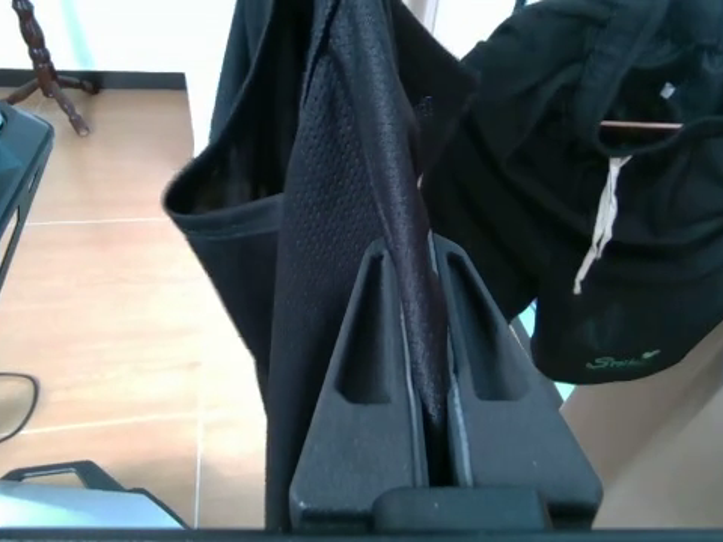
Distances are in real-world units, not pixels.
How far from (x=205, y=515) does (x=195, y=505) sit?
0.033 m

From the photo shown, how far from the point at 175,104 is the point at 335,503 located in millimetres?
2248

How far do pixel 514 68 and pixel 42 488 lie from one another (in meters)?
0.903

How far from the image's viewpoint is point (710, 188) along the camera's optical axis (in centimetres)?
49.0

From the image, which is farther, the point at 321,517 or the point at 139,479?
the point at 139,479

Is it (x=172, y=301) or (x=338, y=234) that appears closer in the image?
(x=338, y=234)

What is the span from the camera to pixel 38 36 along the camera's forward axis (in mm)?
1756

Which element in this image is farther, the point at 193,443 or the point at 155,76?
the point at 155,76

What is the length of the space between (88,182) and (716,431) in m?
1.824

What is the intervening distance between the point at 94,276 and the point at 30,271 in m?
0.174

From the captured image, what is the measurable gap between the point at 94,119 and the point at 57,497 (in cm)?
159.7

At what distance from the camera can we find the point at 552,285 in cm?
56.9

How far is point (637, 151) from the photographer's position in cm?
45.1

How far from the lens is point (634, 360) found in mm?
639

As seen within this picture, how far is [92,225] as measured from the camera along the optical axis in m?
1.527

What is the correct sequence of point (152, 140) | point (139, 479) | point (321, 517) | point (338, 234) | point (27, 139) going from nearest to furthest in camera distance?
1. point (321, 517)
2. point (338, 234)
3. point (27, 139)
4. point (139, 479)
5. point (152, 140)

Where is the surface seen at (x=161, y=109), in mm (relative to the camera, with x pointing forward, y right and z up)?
(2010, -826, 669)

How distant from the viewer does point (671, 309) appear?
58.6 cm

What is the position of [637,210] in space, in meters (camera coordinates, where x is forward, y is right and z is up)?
(0.498, 0.287, 0.064)

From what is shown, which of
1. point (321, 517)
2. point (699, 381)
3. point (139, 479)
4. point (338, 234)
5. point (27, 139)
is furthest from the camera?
point (139, 479)

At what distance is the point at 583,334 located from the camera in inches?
24.07

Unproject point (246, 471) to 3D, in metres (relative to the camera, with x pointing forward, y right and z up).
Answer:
(1.062, -0.253, -0.439)

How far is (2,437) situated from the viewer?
105.4 cm
